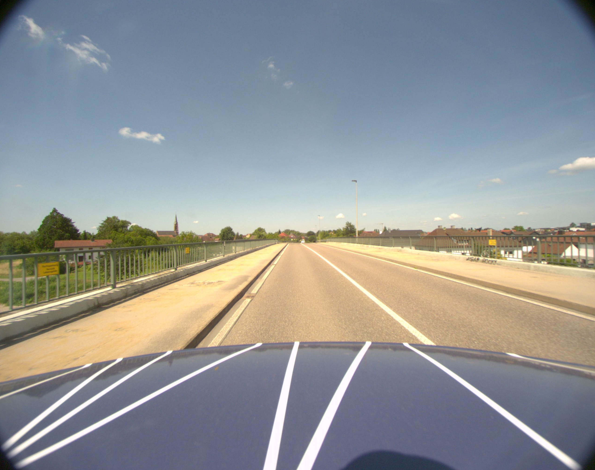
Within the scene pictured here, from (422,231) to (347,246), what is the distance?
53.4 metres

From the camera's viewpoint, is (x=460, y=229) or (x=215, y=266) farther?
(x=460, y=229)

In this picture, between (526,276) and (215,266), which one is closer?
(526,276)

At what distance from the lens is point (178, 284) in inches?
267

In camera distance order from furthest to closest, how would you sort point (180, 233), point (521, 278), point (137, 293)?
point (180, 233)
point (521, 278)
point (137, 293)

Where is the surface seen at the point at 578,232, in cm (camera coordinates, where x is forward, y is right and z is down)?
(6619, 8759, -90)

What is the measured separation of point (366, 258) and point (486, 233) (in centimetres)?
5120

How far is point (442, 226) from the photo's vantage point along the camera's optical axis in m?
49.1

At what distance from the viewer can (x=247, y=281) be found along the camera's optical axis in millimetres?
7186

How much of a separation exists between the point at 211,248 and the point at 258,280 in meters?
3.87

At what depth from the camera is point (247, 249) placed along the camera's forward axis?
18322 millimetres

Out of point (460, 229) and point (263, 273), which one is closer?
point (263, 273)

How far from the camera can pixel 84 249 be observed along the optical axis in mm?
77142

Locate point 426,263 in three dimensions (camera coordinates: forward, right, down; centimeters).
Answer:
(993, 603, 136)

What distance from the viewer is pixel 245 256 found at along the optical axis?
50.5 ft

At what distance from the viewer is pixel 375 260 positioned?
12886 millimetres

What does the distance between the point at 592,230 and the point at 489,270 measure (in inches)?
3857

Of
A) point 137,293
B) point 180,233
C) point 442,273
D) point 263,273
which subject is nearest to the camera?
point 137,293

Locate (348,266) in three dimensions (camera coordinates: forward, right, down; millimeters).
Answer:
(10627, 2548, 1605)

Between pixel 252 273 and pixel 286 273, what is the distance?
1.50 m

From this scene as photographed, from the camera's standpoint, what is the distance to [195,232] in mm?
70475

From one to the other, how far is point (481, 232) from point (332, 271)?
5574cm

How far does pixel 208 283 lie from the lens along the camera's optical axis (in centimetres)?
701
